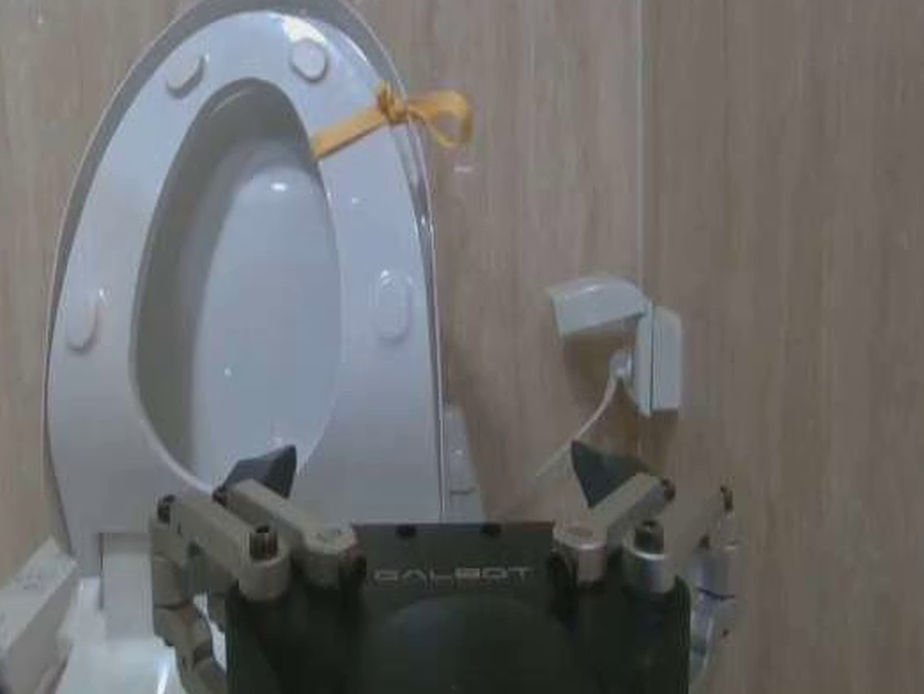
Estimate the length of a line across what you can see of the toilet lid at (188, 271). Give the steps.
Actual size ≈ 34.0 cm
Edges: (56, 278), (431, 259)
Size in the image = √((431 − 56)² + (278 − 259)²) = 375 px
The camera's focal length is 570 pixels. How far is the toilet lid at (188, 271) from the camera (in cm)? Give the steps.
Distance = focal length × actual size ÷ size in the image = 570 × 34.0 ÷ 375 = 51.7 cm
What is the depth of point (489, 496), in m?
0.82
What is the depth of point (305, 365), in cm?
55.4
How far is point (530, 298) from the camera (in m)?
0.81
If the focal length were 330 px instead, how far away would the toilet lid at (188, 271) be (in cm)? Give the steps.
Distance = focal length × actual size ÷ size in the image = 330 × 34.0 ÷ 375 = 29.9 cm
